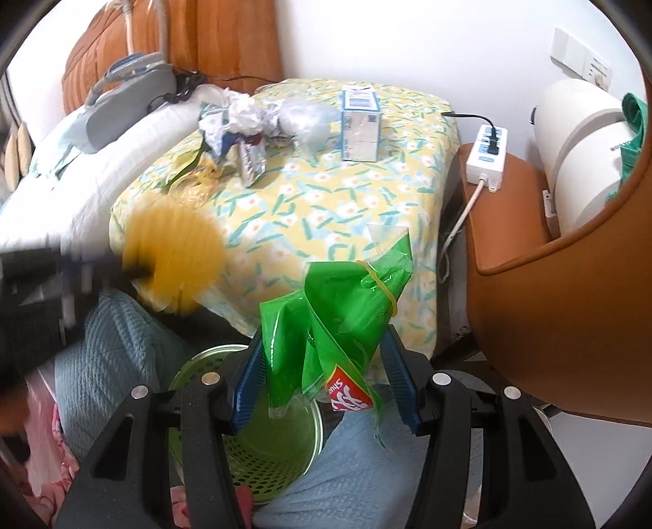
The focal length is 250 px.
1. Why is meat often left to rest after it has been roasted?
Resting allows the meat to retain more of its juices when it is cut.
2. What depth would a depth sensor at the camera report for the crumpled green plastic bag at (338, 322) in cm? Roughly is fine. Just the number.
10
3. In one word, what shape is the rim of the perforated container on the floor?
Round
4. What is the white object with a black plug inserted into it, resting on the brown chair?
It is a power strip.
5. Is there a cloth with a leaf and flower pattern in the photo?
Yes, a cloth with a leaf and flower pattern is visible.
